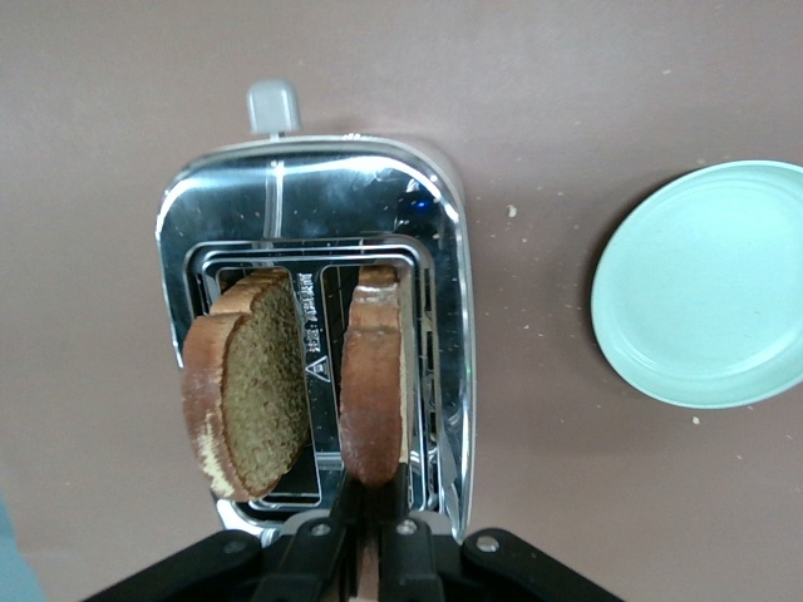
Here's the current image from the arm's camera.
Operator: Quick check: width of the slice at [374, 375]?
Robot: The slice at [374, 375] is approximately 1.6 centimeters in width.
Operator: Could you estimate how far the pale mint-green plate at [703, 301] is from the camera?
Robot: In this image, the depth of the pale mint-green plate at [703, 301] is roughly 39.0 centimeters.
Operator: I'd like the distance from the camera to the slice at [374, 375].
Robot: The slice at [374, 375] sits 13.2 centimeters from the camera.
